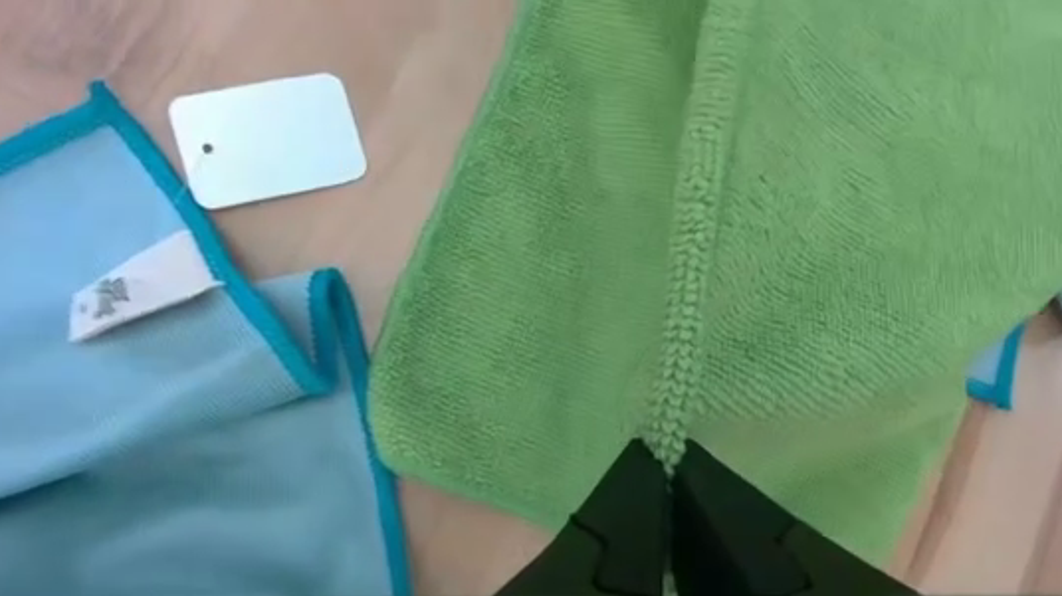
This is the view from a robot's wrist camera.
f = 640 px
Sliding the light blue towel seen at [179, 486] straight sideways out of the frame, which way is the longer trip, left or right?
right
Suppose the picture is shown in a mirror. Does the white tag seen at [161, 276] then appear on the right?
yes
